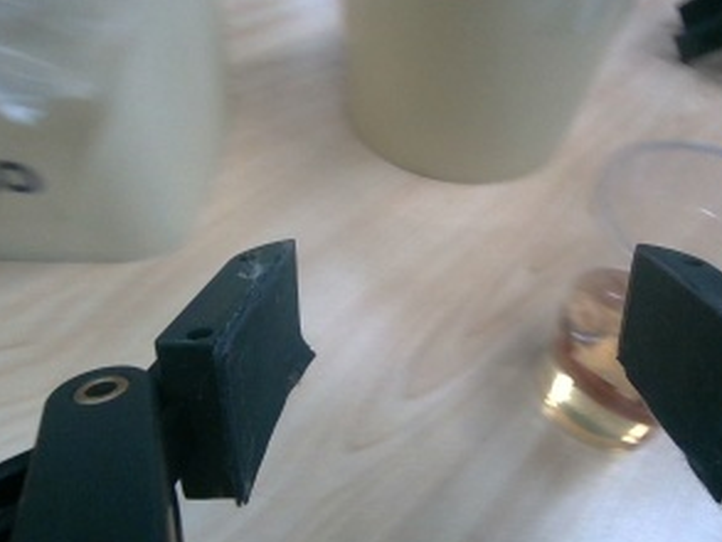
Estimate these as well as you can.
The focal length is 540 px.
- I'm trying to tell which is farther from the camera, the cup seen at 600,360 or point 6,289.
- point 6,289
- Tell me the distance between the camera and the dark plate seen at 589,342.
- I don't see any dark plate in this image.
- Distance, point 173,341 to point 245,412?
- That's roughly 0.6 inches.
